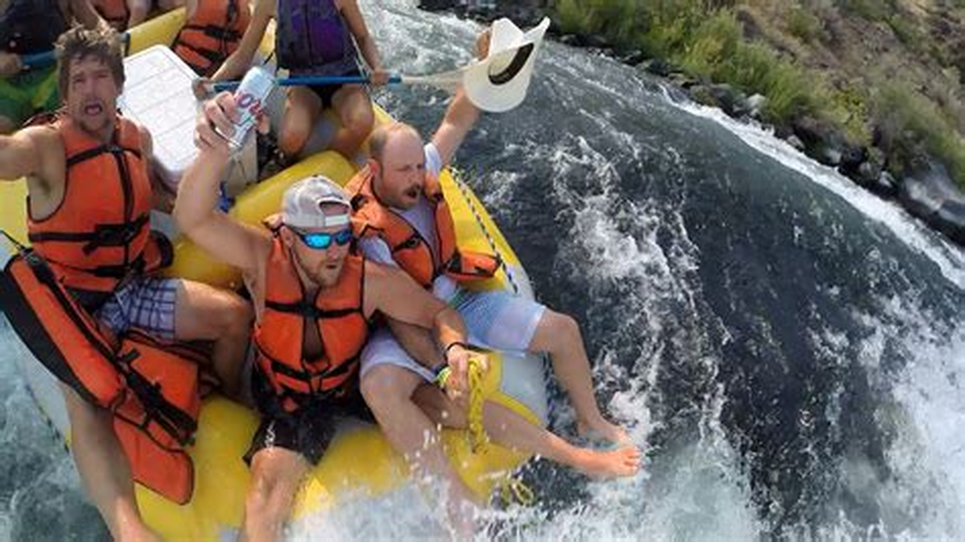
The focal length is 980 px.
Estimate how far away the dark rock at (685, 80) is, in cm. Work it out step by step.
Edges: (669, 73), (697, 85)
True size ≈ 23.6 cm
Size in the image = √((697 − 669)² + (85 − 73)²) = 30 px
Distance from the camera = focal length × true size / size in the image = 980 × 23.6 / 30 = 770.9 cm
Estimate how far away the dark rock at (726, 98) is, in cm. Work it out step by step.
Edges: (709, 92), (748, 111)
True size ≈ 34.7 cm
Size in the image = √((748 − 709)² + (111 − 92)²) = 43 px
Distance from the camera = focal length × true size / size in the image = 980 × 34.7 / 43 = 790.8 cm
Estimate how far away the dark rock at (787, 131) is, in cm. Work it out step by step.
Edges: (773, 132), (798, 132)
True size ≈ 19.8 cm
Size in the image = 798 − 773 = 25 px
Distance from the camera = focal length × true size / size in the image = 980 × 19.8 / 25 = 776.2 cm
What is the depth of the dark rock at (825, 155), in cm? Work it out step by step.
Edges: (812, 150), (841, 159)
True size ≈ 23.4 cm
Size in the image = √((841 − 812)² + (159 − 150)²) = 30 px
Distance from the camera = focal length × true size / size in the image = 980 × 23.4 / 30 = 764.4 cm
